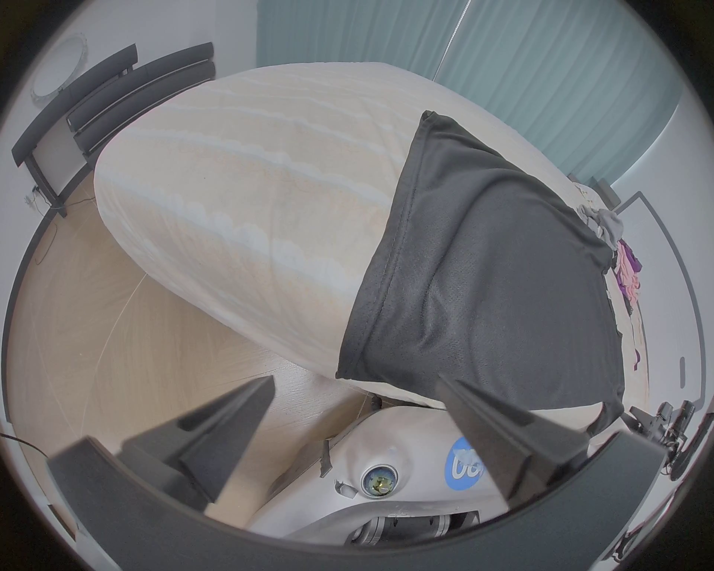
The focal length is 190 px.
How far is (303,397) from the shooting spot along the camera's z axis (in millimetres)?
433

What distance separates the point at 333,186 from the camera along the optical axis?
0.140m

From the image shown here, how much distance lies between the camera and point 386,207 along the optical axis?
0.141 meters

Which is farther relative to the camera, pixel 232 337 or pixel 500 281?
pixel 232 337

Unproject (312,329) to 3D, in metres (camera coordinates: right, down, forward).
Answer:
(-0.031, 0.031, 0.134)

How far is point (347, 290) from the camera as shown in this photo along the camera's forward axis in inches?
4.57

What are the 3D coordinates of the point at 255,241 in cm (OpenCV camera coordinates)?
(-6.6, -2.9, 11.5)

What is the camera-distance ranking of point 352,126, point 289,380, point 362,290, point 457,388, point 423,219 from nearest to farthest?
point 457,388, point 362,290, point 423,219, point 352,126, point 289,380

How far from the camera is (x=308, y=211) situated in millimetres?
125

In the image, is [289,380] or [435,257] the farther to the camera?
[289,380]

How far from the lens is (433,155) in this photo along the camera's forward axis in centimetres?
19.4

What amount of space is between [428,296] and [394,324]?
0.094 feet

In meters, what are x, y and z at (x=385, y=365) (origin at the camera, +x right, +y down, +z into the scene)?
(0.019, 0.052, 0.120)

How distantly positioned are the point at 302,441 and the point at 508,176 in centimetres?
66.7

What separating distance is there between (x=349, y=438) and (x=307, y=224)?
0.938 feet

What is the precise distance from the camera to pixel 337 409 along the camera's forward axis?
432 mm

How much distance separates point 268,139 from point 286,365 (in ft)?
1.558

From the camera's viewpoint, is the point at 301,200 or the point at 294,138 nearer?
the point at 301,200

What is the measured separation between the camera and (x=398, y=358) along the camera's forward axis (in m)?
0.116

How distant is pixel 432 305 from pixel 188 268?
21.0 cm

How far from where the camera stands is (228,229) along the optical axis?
0.115 meters

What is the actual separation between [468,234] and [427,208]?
0.041 meters

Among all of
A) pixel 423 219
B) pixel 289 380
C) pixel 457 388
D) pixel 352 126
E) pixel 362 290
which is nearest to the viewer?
pixel 457 388
